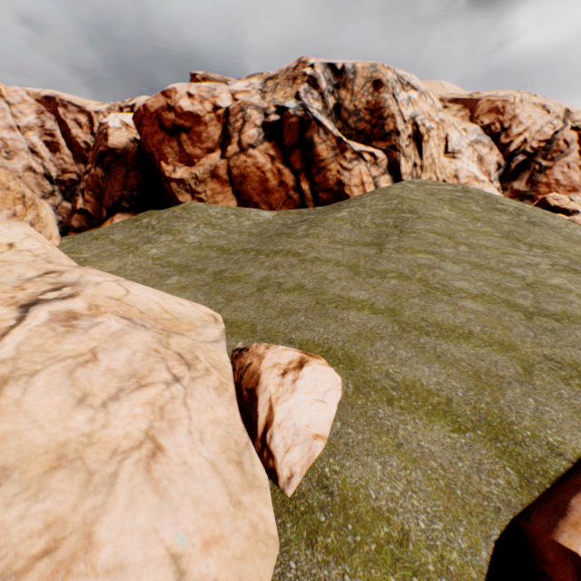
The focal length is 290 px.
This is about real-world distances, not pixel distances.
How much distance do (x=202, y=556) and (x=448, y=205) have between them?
2492cm

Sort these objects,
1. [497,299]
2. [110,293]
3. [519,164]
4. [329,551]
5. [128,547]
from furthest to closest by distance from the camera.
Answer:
[519,164] > [497,299] > [110,293] > [329,551] > [128,547]

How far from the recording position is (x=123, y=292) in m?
8.70

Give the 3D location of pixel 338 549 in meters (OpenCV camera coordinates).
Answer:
(0.64, 3.47, 3.89)

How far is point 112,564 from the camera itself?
346cm

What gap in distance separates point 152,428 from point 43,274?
6426 mm

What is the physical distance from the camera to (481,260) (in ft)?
44.8

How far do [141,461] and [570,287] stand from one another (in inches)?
618

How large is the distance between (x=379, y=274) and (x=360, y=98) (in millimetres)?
23195

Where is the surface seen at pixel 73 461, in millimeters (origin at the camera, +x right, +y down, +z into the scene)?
(-3095, 2446, 4152)

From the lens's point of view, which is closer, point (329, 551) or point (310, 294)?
point (329, 551)

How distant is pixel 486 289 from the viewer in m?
11.1

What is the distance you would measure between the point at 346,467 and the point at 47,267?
10005 millimetres

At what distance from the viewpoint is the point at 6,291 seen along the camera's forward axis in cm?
714

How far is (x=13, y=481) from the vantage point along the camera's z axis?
12.4ft

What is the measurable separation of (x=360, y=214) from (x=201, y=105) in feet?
63.0

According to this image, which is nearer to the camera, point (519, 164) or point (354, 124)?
point (354, 124)

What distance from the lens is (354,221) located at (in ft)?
65.3

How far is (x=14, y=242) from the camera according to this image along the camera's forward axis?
12.2 metres

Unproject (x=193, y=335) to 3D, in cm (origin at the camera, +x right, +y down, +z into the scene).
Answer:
(-286, 133, 859)

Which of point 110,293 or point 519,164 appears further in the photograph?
point 519,164

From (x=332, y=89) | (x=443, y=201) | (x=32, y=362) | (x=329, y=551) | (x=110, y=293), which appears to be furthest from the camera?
(x=332, y=89)

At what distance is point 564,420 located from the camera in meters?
5.81
